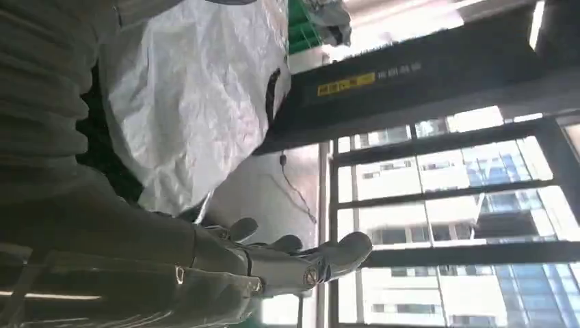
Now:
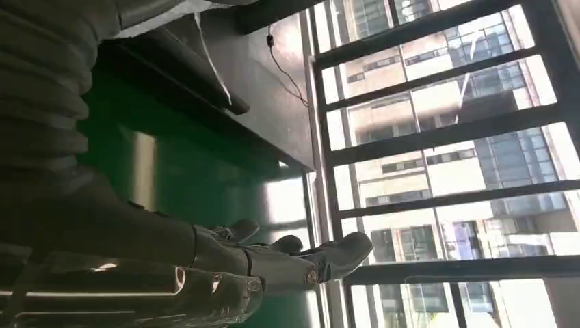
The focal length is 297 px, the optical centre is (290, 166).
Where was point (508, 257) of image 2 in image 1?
out of view
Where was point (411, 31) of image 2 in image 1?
[427, 145]
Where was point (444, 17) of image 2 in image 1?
[460, 138]
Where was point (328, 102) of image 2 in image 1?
[341, 201]
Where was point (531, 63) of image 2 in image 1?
[550, 194]
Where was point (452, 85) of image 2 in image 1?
[468, 198]
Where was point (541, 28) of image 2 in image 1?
[559, 164]
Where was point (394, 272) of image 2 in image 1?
out of view
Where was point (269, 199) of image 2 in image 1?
out of view
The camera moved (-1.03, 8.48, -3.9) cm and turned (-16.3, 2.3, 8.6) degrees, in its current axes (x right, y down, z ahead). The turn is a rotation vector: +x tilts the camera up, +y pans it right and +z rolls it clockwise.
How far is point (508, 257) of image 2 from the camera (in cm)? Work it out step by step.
Same point in image 1: out of view, so can't triangulate
Estimated depth ~ 228.5 cm
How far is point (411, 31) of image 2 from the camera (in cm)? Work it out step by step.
Same point in image 1: (427, 145)
Lens distortion: small
Without the rotation = (427, 145) rotated by (16.3, -2.3, -8.6) degrees = (411, 36)
Shift in y = 36 - 31 = 5 px, too small to triangulate
Estimated depth ~ 303.8 cm
